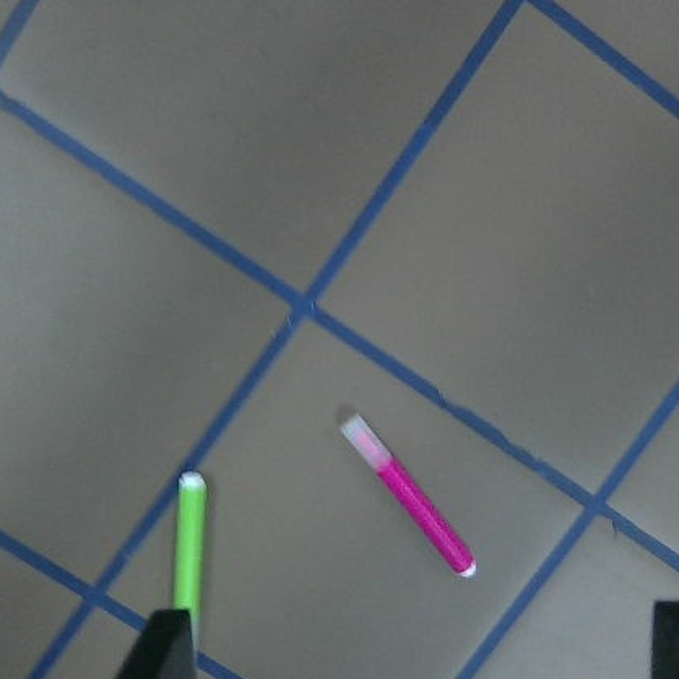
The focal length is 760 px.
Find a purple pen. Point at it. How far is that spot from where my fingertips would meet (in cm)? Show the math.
Where the fingertips would meet: at (417, 622), depth ≈ 16.0 cm
Purple pen: at (356, 431), depth ≈ 48.5 cm
Ahead = object depth - fingertip depth = 48.5 - 16.0 = 32.5 cm
Right of the fingertips ≈ -1.6 cm
Down from the fingertips ≈ -0.6 cm
Distance = √(ahead² + right² + down²) = √(32.5² + (-1.6)² + (-0.6)²) = 32.5 cm
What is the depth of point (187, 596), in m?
0.49
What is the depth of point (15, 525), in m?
0.49
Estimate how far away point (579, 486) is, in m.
0.51
